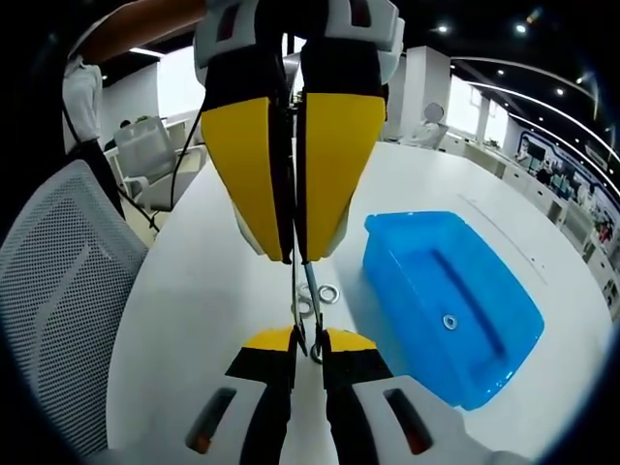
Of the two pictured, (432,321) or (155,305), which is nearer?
(432,321)

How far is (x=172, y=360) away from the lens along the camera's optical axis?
0.349 feet

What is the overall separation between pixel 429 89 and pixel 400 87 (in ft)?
2.246

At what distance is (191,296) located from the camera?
0.511 ft

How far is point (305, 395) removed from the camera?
0.335ft

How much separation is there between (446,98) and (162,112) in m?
6.136

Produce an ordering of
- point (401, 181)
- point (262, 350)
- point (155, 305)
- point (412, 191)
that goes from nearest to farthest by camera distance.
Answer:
point (262, 350), point (155, 305), point (412, 191), point (401, 181)

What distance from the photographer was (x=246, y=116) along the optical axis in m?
0.045

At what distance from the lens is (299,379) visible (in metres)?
0.111

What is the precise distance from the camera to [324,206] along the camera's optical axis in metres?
0.053

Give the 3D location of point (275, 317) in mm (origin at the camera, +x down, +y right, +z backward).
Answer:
(63, -28, -150)

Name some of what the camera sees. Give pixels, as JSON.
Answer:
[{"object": "tweezers", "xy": [295, 292]}]

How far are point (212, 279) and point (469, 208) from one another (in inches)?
17.74

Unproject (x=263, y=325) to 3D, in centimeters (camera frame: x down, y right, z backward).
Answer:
(6.7, -3.7, -14.3)

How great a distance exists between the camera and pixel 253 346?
0.080 metres

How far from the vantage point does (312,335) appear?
0.138 m

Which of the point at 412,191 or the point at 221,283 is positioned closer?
the point at 221,283

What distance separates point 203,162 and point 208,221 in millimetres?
1303
